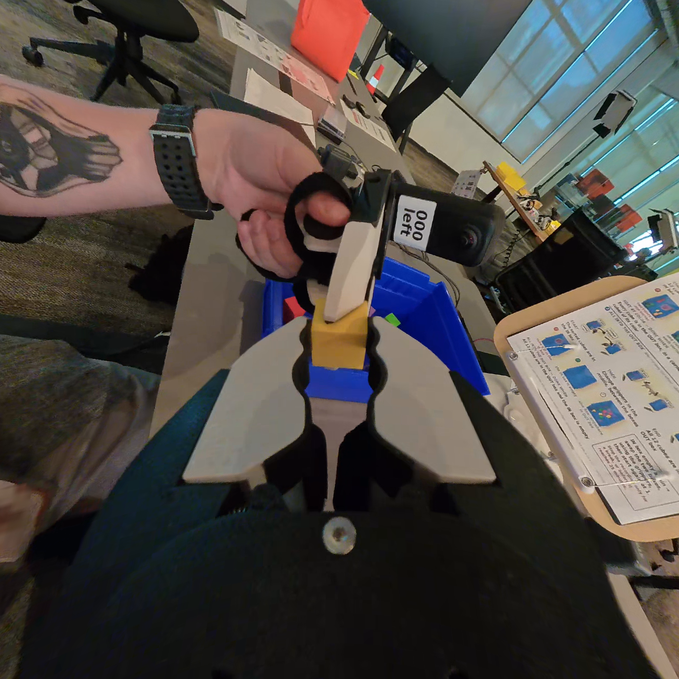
Question: Would you say the grey table at (x=205, y=294) sits under 3 ft away from the camera?
Answer: Yep

Question: Would you say the point at (x=180, y=56) sits under 5 ft away from the camera?
Answer: Nope

Question: Would you say the point at (x=665, y=384) sits under 2 ft away from the camera?
Answer: Yep

Question: Would you say the board at (x=587, y=404) sits under 1 ft away from the camera?
Answer: Nope

